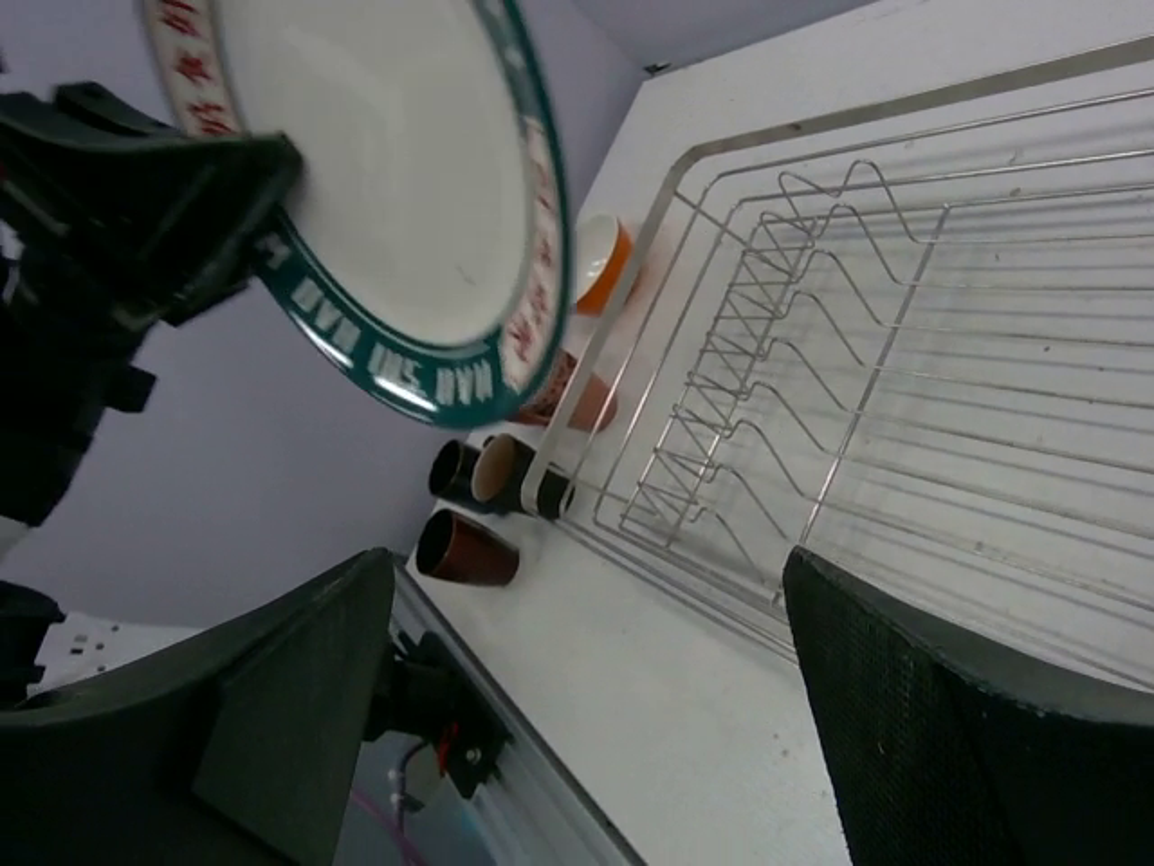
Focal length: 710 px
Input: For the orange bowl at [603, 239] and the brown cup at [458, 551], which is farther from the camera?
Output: The orange bowl.
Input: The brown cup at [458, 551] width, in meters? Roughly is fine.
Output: Approx. 0.05 meters.
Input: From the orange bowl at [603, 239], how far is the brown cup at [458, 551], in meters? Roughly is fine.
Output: Approx. 0.36 meters.
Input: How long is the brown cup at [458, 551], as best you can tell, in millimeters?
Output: Approx. 98 millimeters.
